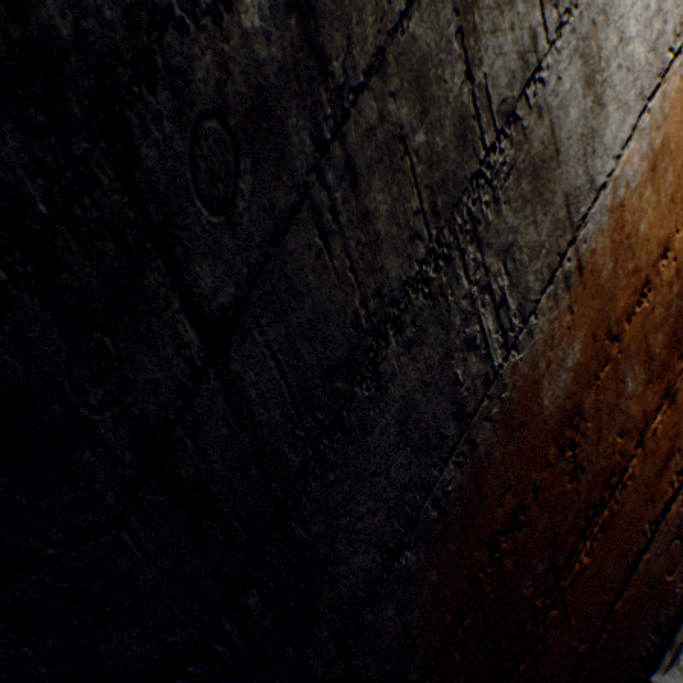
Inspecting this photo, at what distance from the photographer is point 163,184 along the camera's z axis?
0.71 m

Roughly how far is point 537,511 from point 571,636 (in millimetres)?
445

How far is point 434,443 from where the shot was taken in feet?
3.28

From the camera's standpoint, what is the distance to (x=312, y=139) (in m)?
0.81

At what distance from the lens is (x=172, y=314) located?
76 cm

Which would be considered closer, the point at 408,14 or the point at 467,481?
the point at 408,14

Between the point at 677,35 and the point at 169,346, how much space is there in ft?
4.09

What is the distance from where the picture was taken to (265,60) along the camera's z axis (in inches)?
29.3

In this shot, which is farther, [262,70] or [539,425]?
[539,425]

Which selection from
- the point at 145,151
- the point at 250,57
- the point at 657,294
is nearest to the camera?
the point at 145,151

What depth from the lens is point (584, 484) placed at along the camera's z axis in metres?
1.18

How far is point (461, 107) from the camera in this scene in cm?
92

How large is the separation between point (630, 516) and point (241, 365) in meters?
1.15

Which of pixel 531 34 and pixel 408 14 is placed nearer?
pixel 408 14

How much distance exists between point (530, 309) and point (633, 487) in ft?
2.11

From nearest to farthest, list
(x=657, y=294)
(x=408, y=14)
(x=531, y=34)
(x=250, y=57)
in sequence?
(x=250, y=57), (x=408, y=14), (x=531, y=34), (x=657, y=294)

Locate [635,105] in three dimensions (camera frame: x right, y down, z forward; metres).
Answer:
(0.64, -0.51, 1.07)

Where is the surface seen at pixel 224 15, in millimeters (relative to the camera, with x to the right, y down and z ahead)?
(-152, -424, 694)

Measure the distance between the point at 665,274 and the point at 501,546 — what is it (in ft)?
2.57

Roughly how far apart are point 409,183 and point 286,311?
1.06ft

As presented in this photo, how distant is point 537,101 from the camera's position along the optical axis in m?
0.98

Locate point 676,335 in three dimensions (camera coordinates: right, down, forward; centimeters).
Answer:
(87, -1, 123)

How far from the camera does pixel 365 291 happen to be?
35.4 inches
